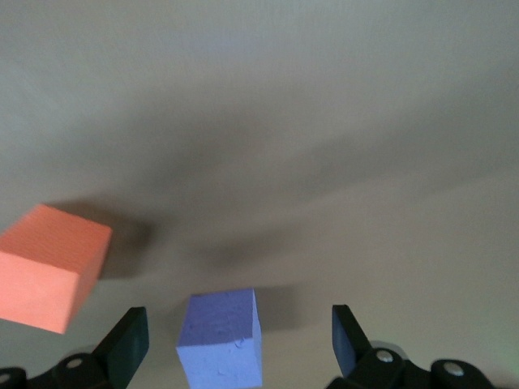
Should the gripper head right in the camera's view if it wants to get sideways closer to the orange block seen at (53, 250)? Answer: No
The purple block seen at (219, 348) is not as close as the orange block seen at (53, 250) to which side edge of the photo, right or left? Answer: Left
